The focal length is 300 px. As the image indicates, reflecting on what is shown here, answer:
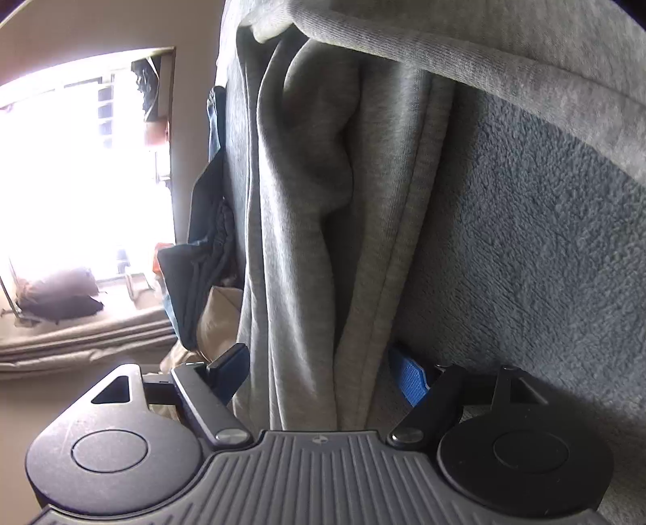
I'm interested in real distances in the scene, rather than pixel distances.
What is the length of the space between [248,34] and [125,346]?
71.27 inches

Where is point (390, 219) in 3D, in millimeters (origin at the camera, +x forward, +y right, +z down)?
(120, 28, -24)

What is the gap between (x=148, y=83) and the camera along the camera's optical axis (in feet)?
3.668

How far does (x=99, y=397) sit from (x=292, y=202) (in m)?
0.114

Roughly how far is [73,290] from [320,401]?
2197 mm

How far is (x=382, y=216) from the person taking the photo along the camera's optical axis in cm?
12.3

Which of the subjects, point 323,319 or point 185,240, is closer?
point 323,319

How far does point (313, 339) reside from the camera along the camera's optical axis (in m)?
0.154

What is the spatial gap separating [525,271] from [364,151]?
8.5cm

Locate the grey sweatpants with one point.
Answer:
(323, 225)

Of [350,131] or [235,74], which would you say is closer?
[350,131]

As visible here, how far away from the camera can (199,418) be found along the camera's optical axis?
0.208 ft

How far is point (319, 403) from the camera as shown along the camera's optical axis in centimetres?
16.3

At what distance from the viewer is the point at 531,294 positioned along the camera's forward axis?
0.258 ft

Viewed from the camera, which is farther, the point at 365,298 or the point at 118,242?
the point at 118,242

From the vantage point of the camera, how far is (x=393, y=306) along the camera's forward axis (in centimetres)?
13.3

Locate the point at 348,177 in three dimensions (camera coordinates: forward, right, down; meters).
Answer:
(0.141, 0.013, -0.049)

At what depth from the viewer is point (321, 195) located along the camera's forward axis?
0.458 feet
